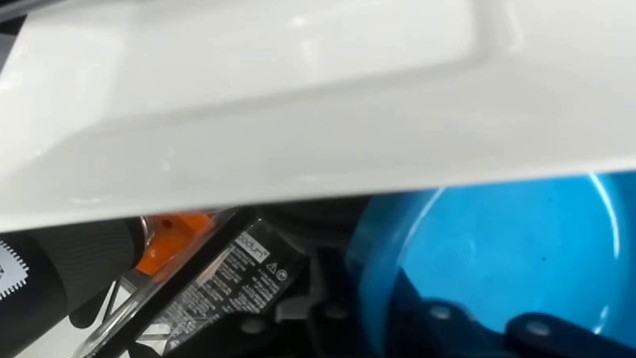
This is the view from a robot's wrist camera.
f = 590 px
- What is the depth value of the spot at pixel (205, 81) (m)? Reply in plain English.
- About 0.165 m.
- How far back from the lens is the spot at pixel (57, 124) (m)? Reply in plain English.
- Approximately 0.173 m.
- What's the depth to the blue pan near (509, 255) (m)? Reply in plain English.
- 0.200 m or so.
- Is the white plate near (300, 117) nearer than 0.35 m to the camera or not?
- yes
